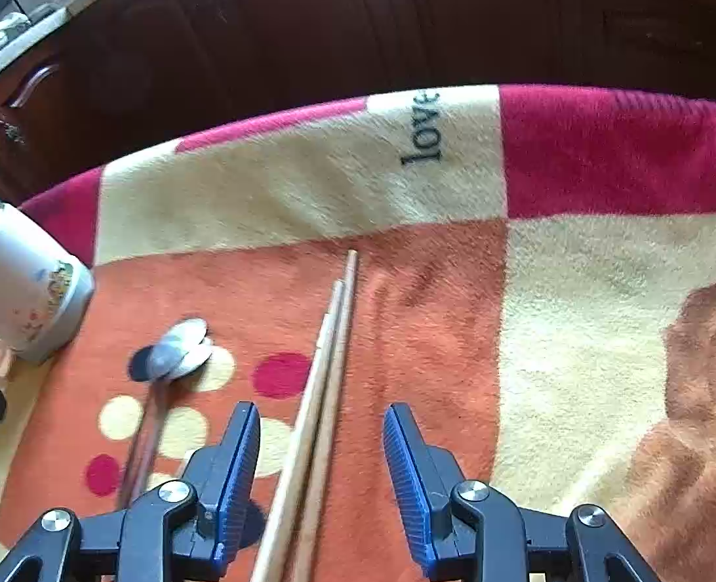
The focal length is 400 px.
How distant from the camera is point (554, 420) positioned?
16.2 cm

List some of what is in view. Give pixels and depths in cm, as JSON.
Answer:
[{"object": "holder", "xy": [16, 286], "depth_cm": 22.6}, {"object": "spoon", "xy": [179, 352], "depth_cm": 23.5}]

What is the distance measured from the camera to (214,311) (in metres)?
0.248

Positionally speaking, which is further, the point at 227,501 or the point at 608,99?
the point at 608,99

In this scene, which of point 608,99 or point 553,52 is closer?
point 608,99

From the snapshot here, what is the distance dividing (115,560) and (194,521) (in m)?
0.019

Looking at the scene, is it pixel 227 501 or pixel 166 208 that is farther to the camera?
pixel 166 208

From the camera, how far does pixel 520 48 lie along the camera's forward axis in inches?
28.10

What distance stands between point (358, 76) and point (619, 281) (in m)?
0.859

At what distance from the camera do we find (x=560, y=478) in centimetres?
14.5

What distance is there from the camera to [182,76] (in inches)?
35.58

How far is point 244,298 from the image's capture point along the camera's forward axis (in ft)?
0.813

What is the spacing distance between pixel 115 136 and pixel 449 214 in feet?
3.735

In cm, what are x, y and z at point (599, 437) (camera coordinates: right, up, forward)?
(11.1, -6.3, 15.1)

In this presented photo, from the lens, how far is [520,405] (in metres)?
0.171

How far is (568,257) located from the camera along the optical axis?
0.655ft

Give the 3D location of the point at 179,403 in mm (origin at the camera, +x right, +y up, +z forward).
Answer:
(-104, -66, 215)

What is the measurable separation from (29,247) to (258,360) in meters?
0.212
